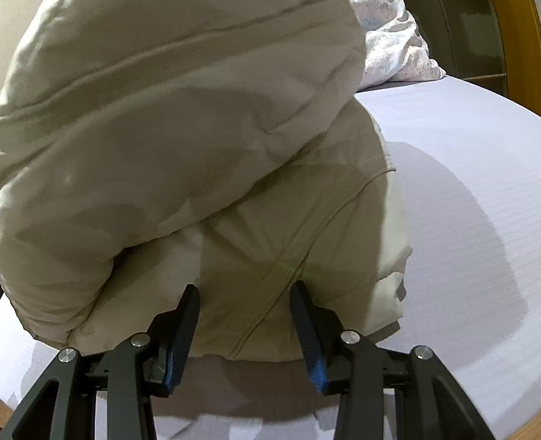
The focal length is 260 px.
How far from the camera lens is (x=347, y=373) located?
63mm

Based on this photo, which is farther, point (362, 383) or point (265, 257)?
point (265, 257)

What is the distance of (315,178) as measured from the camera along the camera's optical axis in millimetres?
126

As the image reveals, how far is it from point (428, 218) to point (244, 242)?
136 mm

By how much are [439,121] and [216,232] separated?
12.14 inches

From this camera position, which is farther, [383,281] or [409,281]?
[409,281]

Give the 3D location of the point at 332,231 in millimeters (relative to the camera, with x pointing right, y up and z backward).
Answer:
(30, -5, -122)

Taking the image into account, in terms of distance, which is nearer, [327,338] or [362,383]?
[362,383]

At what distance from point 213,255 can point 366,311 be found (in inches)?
3.08

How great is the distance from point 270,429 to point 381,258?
10.2 centimetres

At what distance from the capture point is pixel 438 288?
0.403 feet

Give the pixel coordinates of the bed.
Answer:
(537,417)

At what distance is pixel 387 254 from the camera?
11.7cm

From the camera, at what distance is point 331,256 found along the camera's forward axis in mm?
120

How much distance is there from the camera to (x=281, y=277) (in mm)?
119

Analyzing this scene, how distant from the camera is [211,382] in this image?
0.411ft

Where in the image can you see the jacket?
(171, 130)

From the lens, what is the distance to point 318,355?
71 millimetres

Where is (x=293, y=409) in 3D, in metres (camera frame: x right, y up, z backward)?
(0.014, -0.094, -0.102)
